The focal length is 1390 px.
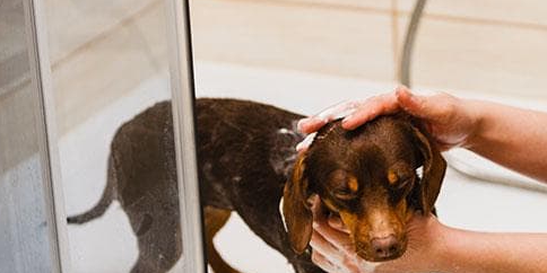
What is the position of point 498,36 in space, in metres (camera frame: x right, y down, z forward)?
(0.40, -0.18, 2.43)

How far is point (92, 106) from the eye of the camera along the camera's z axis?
155 cm

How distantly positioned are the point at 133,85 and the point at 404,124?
31cm

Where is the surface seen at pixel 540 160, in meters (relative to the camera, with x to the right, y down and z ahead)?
(0.33, 0.03, 1.69)

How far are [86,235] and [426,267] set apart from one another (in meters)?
0.39

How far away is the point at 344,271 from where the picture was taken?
170cm

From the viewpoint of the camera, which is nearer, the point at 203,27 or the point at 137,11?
the point at 137,11

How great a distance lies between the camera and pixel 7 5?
4.99 ft

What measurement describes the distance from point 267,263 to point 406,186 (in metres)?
0.43

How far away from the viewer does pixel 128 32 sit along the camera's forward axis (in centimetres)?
150

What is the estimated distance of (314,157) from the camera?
5.21ft

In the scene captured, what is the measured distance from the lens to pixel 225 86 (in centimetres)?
219

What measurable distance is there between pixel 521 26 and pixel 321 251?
89 cm

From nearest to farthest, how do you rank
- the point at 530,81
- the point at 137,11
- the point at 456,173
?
the point at 137,11, the point at 456,173, the point at 530,81

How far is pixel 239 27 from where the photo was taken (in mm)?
2603

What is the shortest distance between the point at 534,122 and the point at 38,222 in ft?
1.96

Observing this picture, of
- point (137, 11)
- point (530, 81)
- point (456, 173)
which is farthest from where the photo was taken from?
point (530, 81)

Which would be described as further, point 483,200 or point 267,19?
point 267,19

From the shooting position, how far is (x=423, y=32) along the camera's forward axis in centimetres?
249

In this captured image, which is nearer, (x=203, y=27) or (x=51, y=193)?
(x=51, y=193)

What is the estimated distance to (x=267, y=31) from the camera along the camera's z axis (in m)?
2.61

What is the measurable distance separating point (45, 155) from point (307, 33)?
1072 millimetres

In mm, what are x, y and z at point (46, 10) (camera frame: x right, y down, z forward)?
(-242, -135, 1512)
